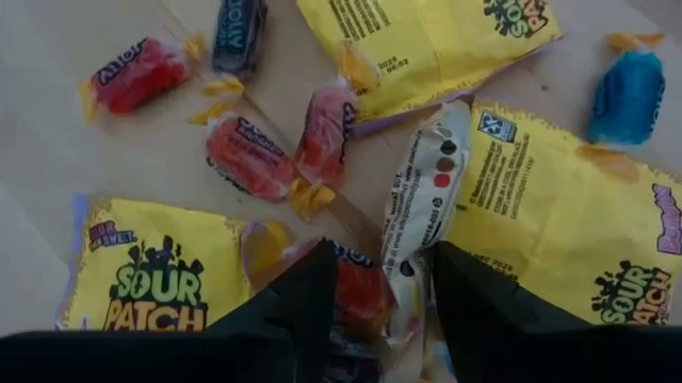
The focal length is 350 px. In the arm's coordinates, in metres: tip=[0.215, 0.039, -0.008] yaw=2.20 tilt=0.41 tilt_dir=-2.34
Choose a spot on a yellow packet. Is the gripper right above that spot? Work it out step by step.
Yellow packet: at (157, 281)
Spot straight below the gripper: (377, 252)
Gap right in the picture ≈ -0.072 m
Gap up in the picture ≈ -0.011 m
Picture right, in the arm's axes = (cos(yaw), sin(yaw)) = (cos(2.20), sin(2.20)) = (-0.589, 0.808)
Picture up, in the arm's axes = (-sin(yaw), cos(yaw)) = (-0.808, -0.589)
Move = gap right × picture right + gap up × picture up = -0.072 × (-0.589, 0.808) + (-0.011) × (-0.808, -0.589) = (0.051, -0.052) m
Goal = tip + move = (0.215, 0.039) + (0.051, -0.052) = (0.266, -0.013) m
Length of the move = √(0.051² + (-0.052)²) = 0.073 m
Lined up (within 0.02 m)? 0.073 ≥ 0.02, so no
